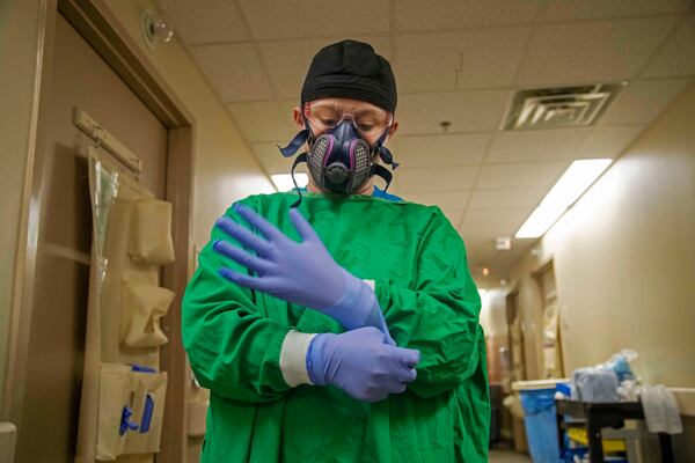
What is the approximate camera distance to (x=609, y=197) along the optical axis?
4781 mm

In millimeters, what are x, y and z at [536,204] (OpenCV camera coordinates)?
(1786, -257, 5719)

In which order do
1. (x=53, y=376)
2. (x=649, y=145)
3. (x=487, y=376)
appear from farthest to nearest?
(x=649, y=145) > (x=53, y=376) > (x=487, y=376)

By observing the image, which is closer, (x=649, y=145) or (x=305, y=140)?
(x=305, y=140)

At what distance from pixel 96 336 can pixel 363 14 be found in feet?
5.74

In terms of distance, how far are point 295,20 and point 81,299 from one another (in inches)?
59.9

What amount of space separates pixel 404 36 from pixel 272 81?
77cm

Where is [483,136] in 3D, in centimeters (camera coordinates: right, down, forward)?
(91, -64, 406)

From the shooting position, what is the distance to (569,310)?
6078 millimetres

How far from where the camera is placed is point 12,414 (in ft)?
4.76

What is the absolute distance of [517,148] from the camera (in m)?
4.32

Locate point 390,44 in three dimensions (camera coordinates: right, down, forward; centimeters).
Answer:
(21, -91, 295)

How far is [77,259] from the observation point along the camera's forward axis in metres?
2.00

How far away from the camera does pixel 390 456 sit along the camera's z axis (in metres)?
0.87

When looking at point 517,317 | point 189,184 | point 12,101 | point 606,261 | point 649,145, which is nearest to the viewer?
point 12,101

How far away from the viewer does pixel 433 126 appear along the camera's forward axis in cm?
388

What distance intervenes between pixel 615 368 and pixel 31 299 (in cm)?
387

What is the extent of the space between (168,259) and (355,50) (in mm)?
1467

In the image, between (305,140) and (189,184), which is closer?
(305,140)

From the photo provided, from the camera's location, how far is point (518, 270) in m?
8.60

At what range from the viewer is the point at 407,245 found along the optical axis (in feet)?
3.34

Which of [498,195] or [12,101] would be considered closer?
[12,101]

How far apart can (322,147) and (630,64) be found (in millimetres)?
2739
